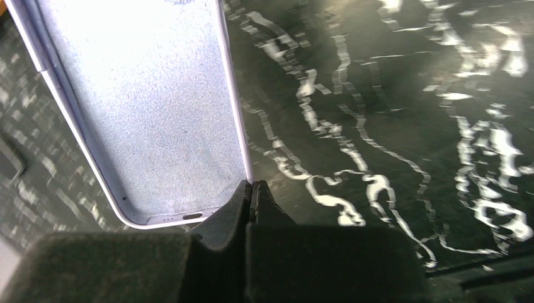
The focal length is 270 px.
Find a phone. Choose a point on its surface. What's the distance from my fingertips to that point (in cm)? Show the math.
Where the fingertips would meet: pixel (253, 186), depth ≈ 14.9 cm
Phone: pixel (132, 60), depth ≈ 12.0 cm
Ahead = object depth − fingertip depth = 12.0 − 14.9 = -2.9 cm
Right of the fingertips ≈ -5.2 cm
Down from the fingertips ≈ -5.9 cm
Total distance = √(ahead² + right² + down²) = √((-2.9)² + (-5.2)² + (-5.9)²) = 8.4 cm
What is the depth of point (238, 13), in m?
0.21
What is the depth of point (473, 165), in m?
0.20
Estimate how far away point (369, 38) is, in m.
0.18
